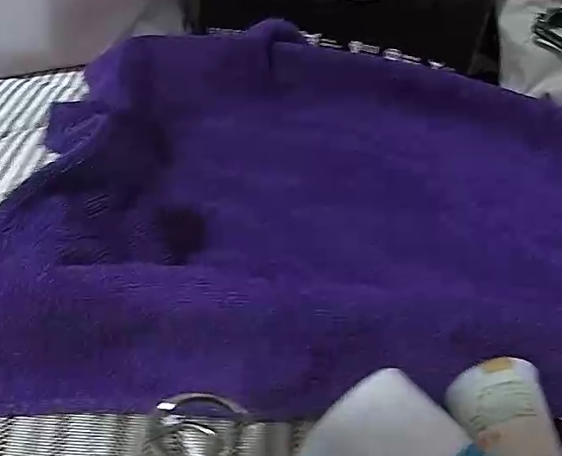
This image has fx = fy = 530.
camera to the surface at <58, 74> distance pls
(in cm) 32.2 cm
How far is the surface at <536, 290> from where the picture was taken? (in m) 0.201 m
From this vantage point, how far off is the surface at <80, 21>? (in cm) 29.8 cm
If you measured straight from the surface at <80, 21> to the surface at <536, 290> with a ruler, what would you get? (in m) 0.286 m
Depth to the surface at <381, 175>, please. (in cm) 24.6 cm
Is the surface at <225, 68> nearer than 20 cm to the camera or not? No
